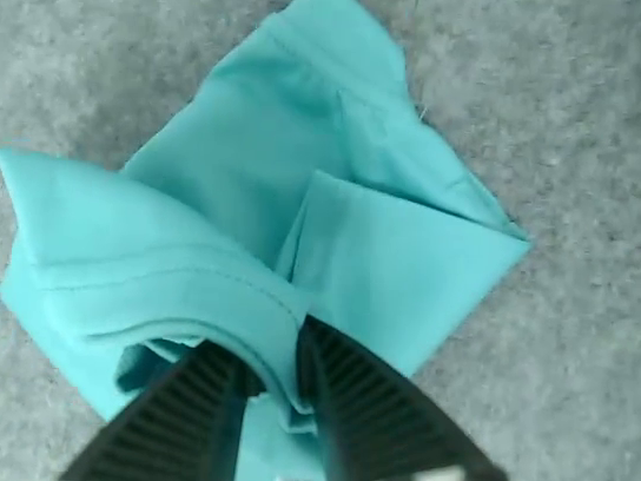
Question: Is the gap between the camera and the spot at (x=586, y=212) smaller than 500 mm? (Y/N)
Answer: Y

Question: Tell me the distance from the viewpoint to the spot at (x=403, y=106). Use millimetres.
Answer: around 189 mm

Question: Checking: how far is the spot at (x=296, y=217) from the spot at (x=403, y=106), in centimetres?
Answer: around 5.5 cm

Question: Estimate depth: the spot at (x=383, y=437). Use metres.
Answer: around 0.090 m

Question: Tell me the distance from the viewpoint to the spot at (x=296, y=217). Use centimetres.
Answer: around 18.3 cm

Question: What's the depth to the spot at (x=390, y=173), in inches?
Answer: around 7.3 in

